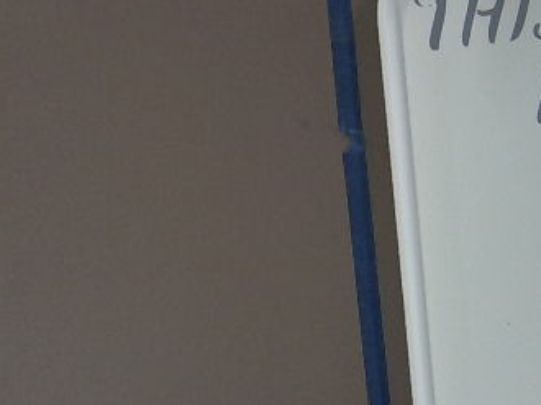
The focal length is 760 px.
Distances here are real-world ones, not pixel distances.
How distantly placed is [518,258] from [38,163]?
212 mm

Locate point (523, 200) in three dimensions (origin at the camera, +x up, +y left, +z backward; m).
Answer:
(0.001, -0.110, -0.328)

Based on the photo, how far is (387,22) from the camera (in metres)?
0.315

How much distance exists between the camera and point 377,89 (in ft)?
1.062

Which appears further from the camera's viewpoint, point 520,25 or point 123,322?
point 123,322

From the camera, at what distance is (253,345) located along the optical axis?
1.117ft

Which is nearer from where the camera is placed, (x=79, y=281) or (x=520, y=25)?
(x=520, y=25)

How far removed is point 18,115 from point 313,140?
12.7 centimetres

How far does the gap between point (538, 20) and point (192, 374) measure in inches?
8.44

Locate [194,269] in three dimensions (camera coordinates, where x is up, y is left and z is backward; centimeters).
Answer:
(-2.9, 3.3, -33.7)

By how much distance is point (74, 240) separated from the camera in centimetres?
33.6

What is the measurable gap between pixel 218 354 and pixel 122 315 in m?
0.046

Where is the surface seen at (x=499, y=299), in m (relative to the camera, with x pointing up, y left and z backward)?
(-0.042, -0.100, -0.333)

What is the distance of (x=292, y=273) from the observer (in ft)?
1.101

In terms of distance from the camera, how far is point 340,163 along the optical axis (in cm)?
32.8

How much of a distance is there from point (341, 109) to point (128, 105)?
9.1 centimetres

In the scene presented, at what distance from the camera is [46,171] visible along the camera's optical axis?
1.089 feet

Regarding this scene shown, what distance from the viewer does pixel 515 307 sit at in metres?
0.334

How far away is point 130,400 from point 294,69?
16.4 centimetres

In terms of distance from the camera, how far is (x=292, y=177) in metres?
0.330
